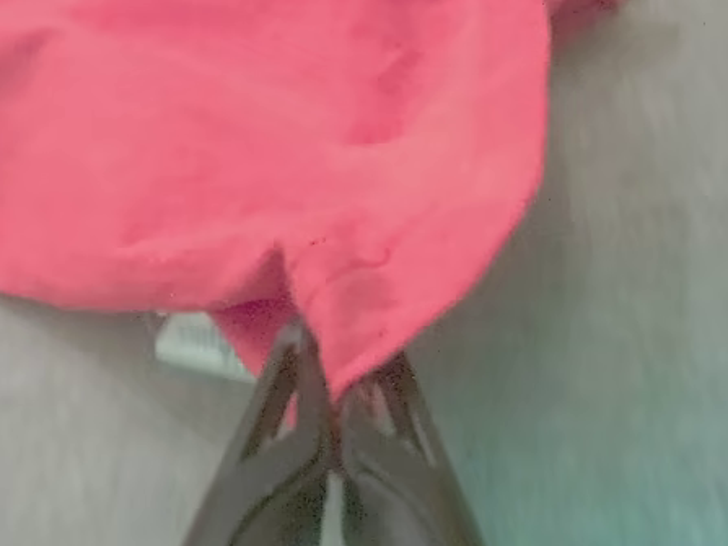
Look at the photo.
hey which is further back, point (660, 364) or point (137, 33) Answer: point (137, 33)
Does point (386, 123) lie beyond 40 centimetres of the camera? Write 1 for yes and 0 for no. Answer: 0
If you measured straight from point (147, 532) to point (137, 33) with a ruler, what would you get (cm)? Answer: 11.4 centimetres
